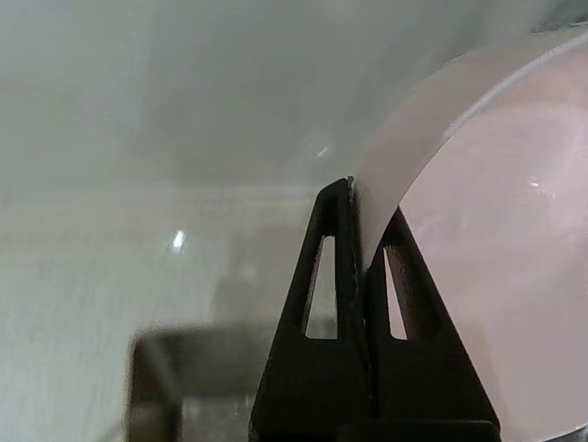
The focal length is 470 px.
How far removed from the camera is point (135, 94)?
0.383m

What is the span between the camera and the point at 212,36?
357 mm

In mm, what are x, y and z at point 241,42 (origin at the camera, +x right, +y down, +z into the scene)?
(-40, -138, 364)

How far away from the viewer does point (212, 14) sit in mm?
344

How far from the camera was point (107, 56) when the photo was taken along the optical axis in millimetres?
356

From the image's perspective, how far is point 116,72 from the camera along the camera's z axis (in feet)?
1.205

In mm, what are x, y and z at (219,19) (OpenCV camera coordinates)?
(-55, -149, 348)

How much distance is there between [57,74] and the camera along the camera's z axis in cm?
36.1

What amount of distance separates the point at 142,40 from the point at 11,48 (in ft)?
0.302

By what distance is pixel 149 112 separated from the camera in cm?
39.9

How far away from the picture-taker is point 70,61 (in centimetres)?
35.5

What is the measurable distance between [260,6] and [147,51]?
0.304 ft

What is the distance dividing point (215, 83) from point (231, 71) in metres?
0.018

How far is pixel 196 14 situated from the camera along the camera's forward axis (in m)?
0.343

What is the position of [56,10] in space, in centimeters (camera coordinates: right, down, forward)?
(-16.4, -14.6, 32.6)
